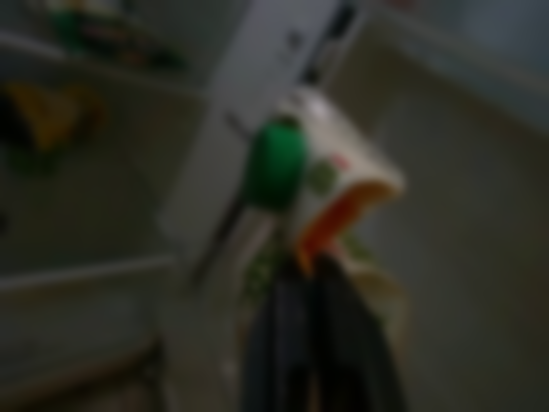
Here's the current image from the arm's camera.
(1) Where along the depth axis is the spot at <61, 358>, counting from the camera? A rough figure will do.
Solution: 0.42 metres
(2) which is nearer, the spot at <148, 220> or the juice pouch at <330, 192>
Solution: the juice pouch at <330, 192>
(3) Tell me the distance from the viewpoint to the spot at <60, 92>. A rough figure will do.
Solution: 0.43 metres
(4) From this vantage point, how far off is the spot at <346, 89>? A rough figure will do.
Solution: 0.30 metres
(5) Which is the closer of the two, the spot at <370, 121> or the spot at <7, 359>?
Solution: the spot at <370, 121>
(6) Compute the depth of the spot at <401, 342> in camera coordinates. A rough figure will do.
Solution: 0.10 metres
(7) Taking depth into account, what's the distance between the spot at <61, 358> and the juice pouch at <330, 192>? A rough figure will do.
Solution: 0.47 metres
